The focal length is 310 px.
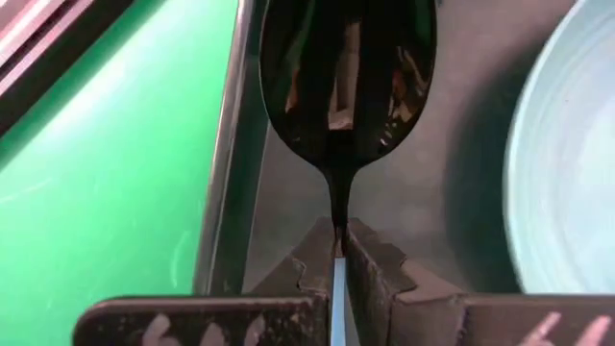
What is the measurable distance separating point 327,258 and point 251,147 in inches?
4.45

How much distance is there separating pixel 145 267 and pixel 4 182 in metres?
0.110

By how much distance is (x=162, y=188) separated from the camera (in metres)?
0.190

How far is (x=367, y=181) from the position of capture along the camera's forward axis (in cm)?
17.9

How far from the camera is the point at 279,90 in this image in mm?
93

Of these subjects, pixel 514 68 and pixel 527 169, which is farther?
pixel 514 68

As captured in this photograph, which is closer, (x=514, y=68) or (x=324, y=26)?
(x=324, y=26)

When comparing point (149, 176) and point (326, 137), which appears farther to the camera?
point (149, 176)

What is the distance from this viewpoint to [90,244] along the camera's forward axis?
19.2 centimetres

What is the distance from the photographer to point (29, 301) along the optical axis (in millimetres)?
193

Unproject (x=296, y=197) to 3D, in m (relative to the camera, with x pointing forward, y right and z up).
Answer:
(0.180, -0.008, -0.013)

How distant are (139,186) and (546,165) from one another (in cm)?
22.8

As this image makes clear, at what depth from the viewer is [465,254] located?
0.172m

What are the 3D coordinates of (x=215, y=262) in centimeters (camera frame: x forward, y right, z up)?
(16.8, -5.1, -4.7)

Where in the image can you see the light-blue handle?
(337, 300)

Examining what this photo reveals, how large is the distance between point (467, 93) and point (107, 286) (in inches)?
9.72

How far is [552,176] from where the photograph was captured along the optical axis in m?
0.159

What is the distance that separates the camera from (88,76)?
19.8cm
